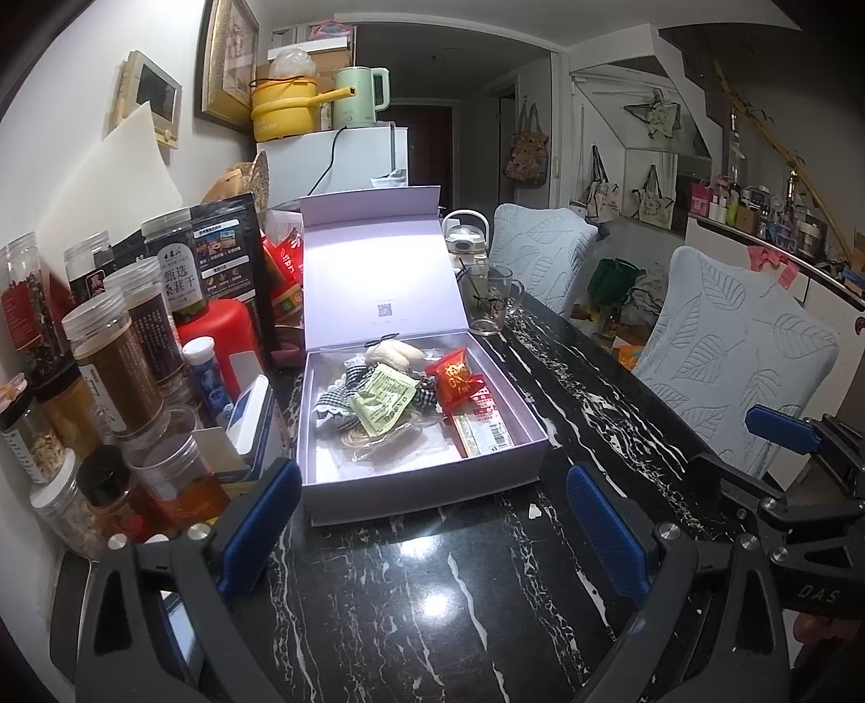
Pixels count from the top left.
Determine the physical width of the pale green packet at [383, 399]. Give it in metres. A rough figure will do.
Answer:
0.05 metres.
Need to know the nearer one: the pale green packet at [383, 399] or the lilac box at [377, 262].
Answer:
The pale green packet.
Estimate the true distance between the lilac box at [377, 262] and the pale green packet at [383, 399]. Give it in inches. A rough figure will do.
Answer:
9 inches.
